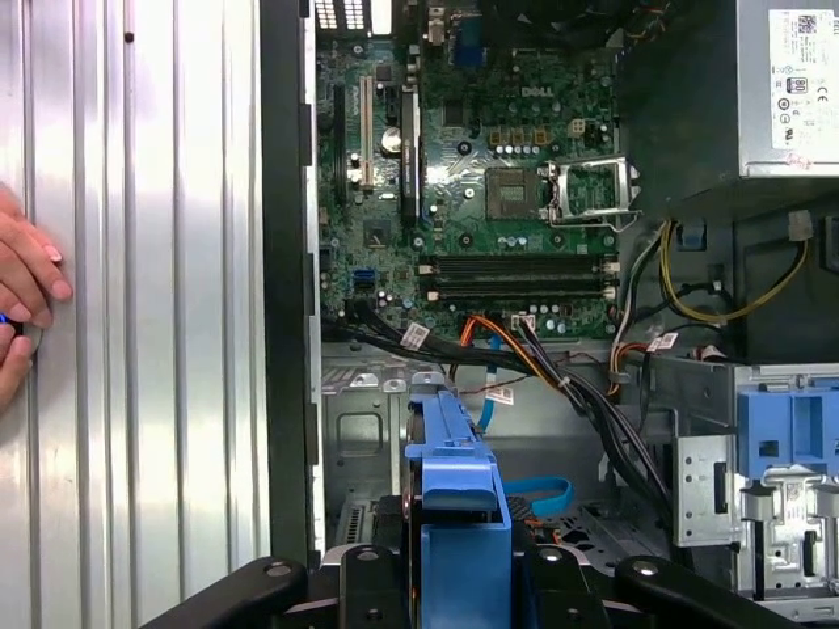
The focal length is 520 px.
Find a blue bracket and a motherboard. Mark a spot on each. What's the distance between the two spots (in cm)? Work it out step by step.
Blue bracket: pixel (464, 553), depth ≈ 12.0 cm
Motherboard: pixel (469, 193), depth ≈ 42.3 cm
Difference in the image plane ≈ 16.2 cm
Depth difference = 42.3 − 12.0 = 30.3 cm
Distance = √(difference in the image plane² + depth difference²) = √(16.2² + 30.3²) = 34.4 cm
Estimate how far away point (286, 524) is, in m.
0.26
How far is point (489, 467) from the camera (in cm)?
13.4
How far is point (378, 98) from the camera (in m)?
0.42
